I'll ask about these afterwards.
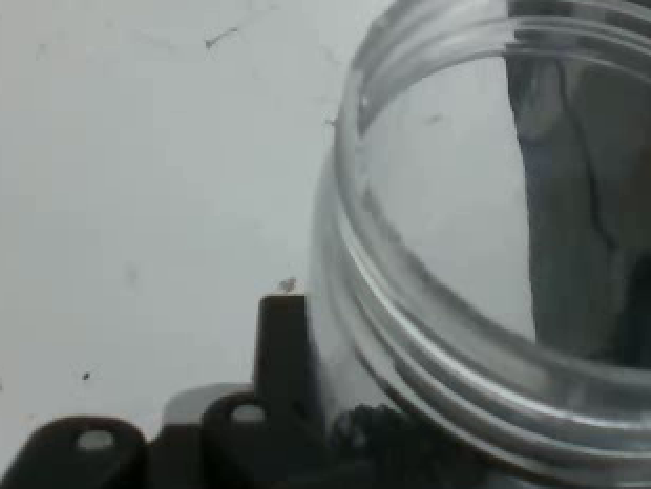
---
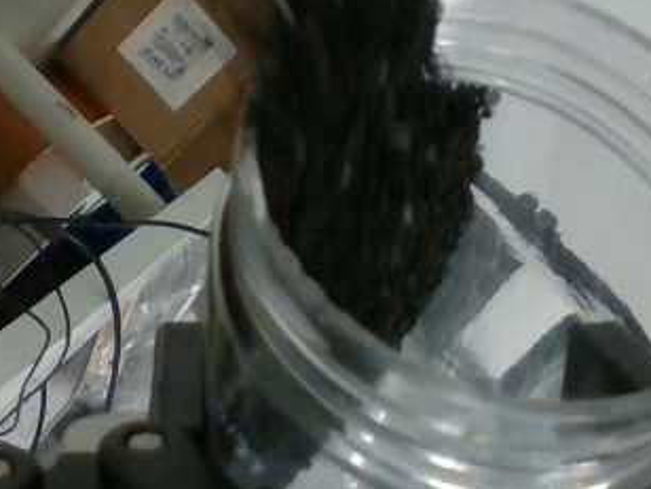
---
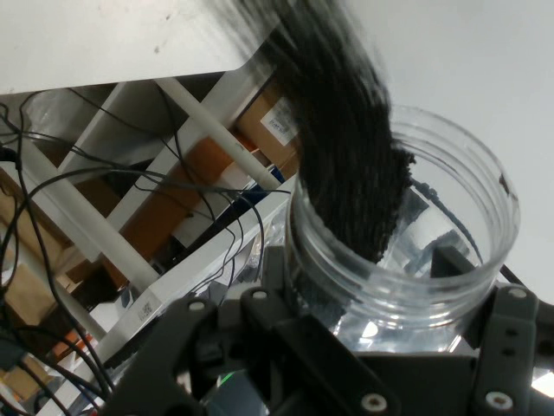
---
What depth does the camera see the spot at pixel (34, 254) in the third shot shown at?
172.9cm

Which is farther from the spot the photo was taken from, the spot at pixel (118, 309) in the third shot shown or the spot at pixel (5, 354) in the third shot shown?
The spot at pixel (118, 309) in the third shot shown

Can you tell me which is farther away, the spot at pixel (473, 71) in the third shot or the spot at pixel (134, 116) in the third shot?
The spot at pixel (134, 116) in the third shot

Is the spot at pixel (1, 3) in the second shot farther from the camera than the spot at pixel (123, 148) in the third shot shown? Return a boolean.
False

